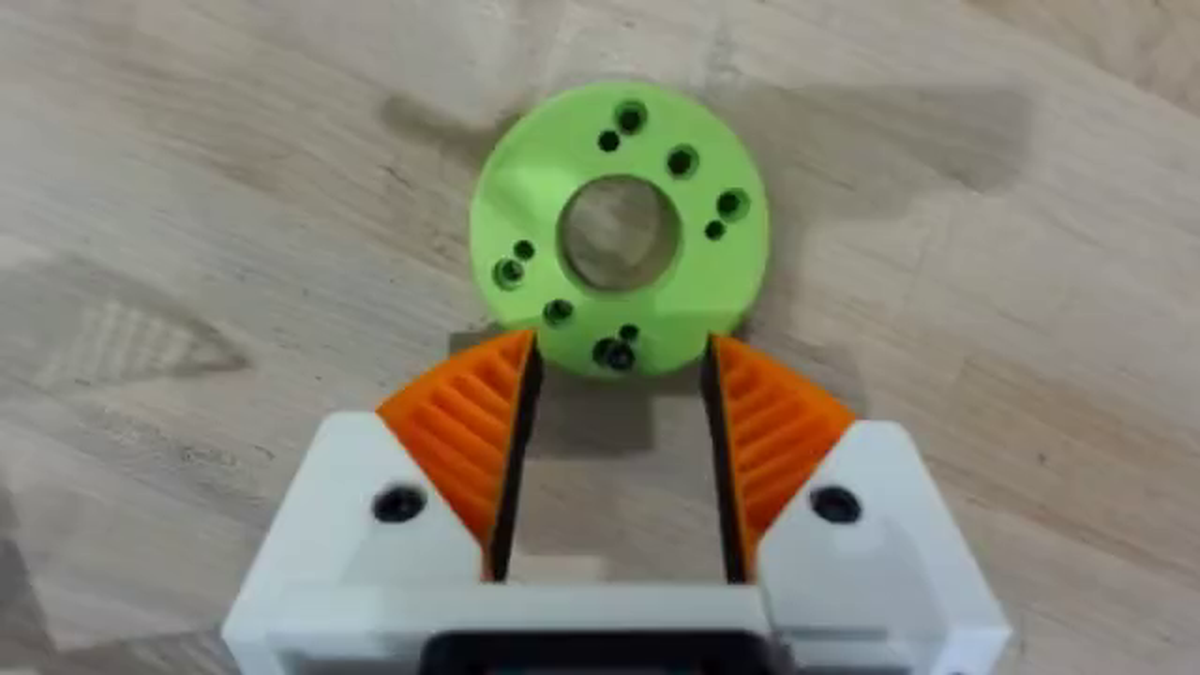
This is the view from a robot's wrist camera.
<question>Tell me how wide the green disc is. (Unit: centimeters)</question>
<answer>8.7 cm.</answer>
